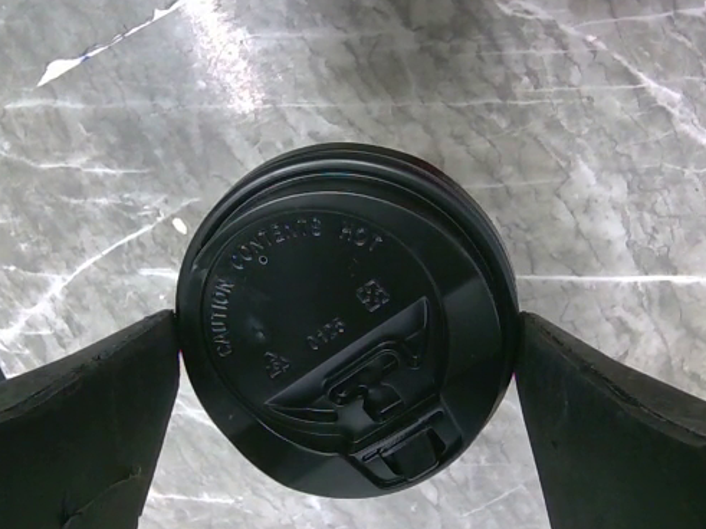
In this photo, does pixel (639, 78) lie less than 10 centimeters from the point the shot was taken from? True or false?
False
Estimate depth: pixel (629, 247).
23.6 centimeters
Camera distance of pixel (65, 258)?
28.1 centimeters
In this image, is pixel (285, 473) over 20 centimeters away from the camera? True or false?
False
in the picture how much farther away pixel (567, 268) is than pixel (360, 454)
10.6 centimeters
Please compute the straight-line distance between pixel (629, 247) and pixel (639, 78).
6.9 centimeters
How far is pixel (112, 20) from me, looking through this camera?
24.4 centimeters
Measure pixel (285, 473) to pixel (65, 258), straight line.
19.5 centimeters
